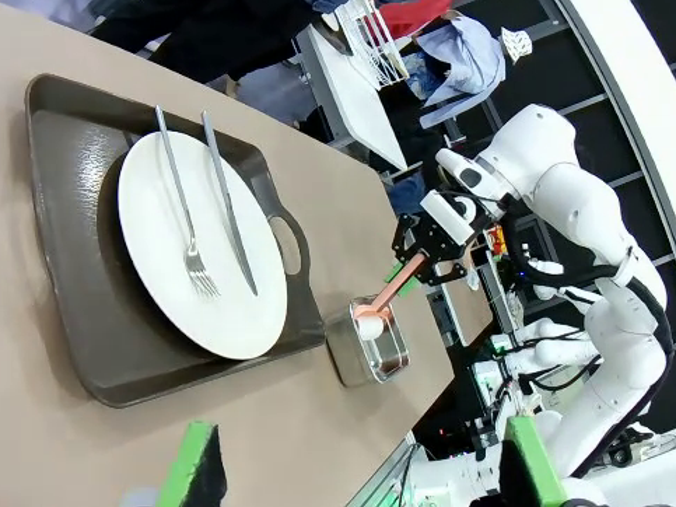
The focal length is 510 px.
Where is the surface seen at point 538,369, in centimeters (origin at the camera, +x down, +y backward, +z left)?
(50.5, -210.1, -89.0)

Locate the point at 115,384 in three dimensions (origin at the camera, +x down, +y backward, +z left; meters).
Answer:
(0.099, -0.359, 0.173)

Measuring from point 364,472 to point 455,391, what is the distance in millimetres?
1566

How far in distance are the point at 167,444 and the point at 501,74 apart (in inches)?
130.04

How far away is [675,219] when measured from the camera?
4039mm

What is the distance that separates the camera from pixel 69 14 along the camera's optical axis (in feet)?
5.33

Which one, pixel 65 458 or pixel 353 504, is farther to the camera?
pixel 353 504

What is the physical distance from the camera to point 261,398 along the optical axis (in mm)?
526

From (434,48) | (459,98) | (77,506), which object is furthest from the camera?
(459,98)

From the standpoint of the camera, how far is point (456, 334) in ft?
7.11

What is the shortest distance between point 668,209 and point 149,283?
4.98 meters

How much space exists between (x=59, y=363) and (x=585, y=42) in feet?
17.73

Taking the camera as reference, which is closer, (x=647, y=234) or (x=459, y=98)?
(x=459, y=98)

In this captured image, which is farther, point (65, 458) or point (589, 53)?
point (589, 53)

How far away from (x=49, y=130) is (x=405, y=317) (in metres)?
0.83

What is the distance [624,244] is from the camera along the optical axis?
24.81 inches

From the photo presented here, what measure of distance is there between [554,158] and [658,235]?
4.67 m

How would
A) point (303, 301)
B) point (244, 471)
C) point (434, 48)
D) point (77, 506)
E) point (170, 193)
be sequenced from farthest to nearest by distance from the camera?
point (434, 48)
point (303, 301)
point (170, 193)
point (244, 471)
point (77, 506)

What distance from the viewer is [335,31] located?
1.50 meters

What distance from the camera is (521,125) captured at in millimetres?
679

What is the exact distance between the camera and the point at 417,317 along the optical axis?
3.813ft

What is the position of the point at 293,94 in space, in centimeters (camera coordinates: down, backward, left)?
(-114.8, -355.1, 32.6)

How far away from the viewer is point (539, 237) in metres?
4.84
